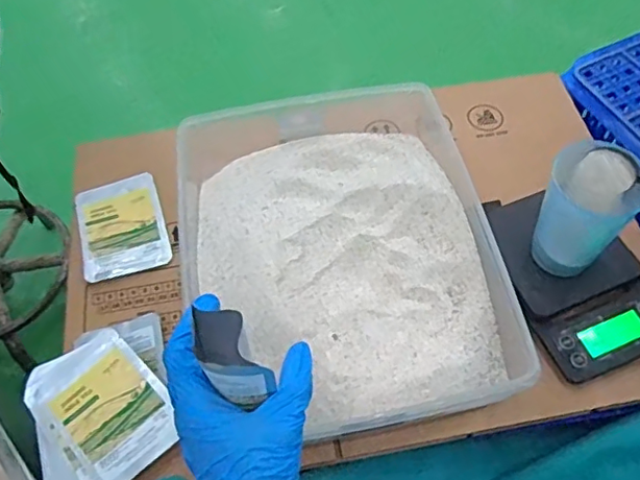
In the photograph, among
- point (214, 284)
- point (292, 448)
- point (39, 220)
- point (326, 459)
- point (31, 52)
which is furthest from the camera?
point (31, 52)

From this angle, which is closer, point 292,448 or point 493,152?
point 292,448

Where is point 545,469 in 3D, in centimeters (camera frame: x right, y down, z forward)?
(20.9, 21.2, 53.9)

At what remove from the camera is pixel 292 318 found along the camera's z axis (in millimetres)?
526

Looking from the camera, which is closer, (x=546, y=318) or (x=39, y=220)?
(x=546, y=318)

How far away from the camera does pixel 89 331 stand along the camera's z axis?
594 millimetres

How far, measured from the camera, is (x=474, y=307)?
55.5 cm

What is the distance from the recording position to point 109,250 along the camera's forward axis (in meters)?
0.647

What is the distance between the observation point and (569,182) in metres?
0.500

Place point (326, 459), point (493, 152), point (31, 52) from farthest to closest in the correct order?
1. point (31, 52)
2. point (493, 152)
3. point (326, 459)

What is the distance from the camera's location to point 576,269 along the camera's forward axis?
0.544 metres

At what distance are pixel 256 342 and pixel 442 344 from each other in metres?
0.171

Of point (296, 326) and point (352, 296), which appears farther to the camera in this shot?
point (352, 296)

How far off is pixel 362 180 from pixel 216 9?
1.444 metres

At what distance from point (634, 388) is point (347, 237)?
0.304 metres

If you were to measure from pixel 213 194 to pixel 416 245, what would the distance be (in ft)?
0.757

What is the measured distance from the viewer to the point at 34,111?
1.589 metres

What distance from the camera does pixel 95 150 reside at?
2.384 ft

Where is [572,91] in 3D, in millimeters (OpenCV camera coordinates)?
(332, -195, 778)

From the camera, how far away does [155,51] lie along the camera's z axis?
178.0 cm

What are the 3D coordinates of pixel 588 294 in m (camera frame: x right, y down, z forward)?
(0.260, 0.053, 0.565)

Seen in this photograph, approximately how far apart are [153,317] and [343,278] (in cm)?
19.0

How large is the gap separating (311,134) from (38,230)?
0.660m
